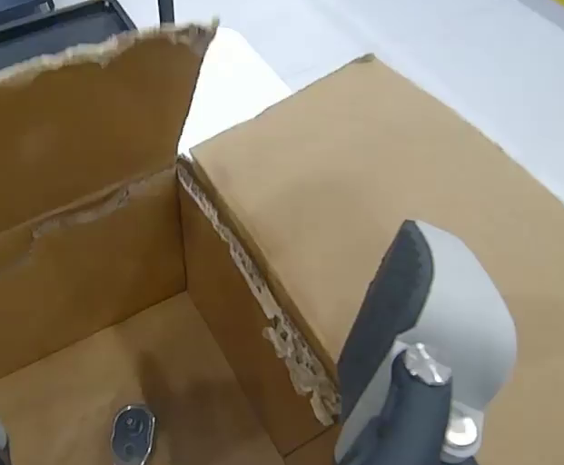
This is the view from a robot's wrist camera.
camera to pixel <315, 93> distance pls
I need it in millimetres. approx. 251 millimetres
In this picture, how far from the camera is pixel <89, 419> (millimetres)? approx. 293 millimetres
In terms of distance to the camera, which is greater: pixel <489, 121> or pixel <30, 417>? pixel <489, 121>
